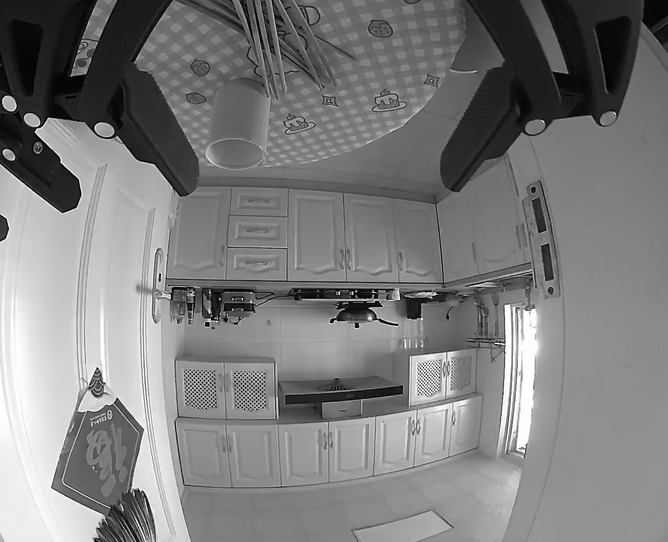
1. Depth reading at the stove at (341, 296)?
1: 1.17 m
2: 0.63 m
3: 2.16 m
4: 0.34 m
3
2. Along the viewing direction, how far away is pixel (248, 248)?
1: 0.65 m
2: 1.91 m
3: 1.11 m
2
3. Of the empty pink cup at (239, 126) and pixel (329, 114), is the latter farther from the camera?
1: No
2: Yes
2
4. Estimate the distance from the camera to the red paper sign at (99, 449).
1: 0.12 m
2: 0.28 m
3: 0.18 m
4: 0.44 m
4
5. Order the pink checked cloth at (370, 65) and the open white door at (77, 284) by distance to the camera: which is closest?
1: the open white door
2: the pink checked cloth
2
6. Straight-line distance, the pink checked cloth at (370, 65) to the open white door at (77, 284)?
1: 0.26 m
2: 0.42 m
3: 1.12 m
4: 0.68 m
4
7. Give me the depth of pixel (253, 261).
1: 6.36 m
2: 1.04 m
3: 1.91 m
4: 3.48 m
3
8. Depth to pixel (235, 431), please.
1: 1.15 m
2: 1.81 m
2
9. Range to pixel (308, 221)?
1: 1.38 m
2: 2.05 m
2
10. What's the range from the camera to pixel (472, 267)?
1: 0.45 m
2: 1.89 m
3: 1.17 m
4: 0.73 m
2
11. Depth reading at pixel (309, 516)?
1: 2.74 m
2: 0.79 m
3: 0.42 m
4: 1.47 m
4
